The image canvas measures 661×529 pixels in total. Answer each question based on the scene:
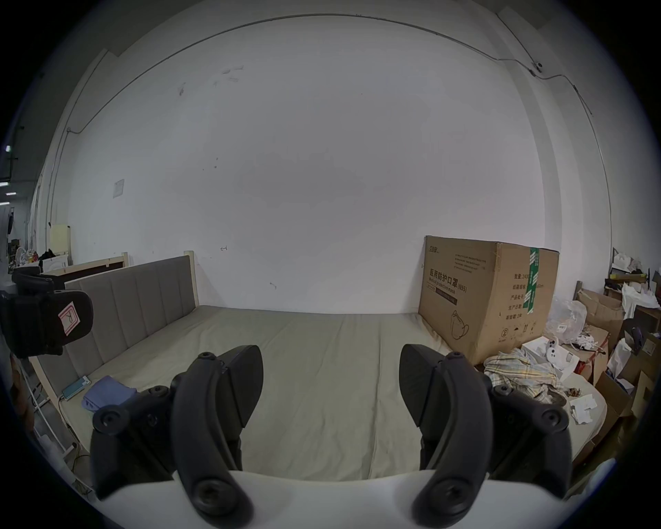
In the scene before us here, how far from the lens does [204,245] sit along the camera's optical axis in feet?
3.681

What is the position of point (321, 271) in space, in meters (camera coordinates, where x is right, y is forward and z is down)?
(-0.051, 1.137, 0.037)

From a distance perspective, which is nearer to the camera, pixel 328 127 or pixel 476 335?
pixel 476 335

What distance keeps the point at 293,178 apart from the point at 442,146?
967 millimetres

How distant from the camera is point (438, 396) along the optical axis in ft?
0.206

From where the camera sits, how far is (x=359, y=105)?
0.954 m

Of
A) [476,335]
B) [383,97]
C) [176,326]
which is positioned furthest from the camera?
[383,97]

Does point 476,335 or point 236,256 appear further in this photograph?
point 236,256

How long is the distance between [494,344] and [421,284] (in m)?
0.619

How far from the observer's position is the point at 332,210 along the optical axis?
1078 mm

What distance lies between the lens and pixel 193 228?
110.5 cm

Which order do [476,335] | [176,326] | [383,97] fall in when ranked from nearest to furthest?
[476,335] → [176,326] → [383,97]

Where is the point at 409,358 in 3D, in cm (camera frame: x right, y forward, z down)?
(4.6, 10.0, 5.4)

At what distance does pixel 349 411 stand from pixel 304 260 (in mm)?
836

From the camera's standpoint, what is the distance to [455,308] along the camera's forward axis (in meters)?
0.761

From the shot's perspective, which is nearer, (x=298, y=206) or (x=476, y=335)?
(x=476, y=335)

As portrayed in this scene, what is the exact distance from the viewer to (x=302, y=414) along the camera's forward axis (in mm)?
430

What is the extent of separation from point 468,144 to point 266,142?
1340 millimetres

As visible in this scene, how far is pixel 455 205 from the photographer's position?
1037 millimetres

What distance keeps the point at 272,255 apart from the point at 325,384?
790mm

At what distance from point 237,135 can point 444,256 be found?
1.442 metres

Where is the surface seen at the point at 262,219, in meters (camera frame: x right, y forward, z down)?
(-0.404, 1.094, -0.270)

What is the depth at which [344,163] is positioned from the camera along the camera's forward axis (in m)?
1.028
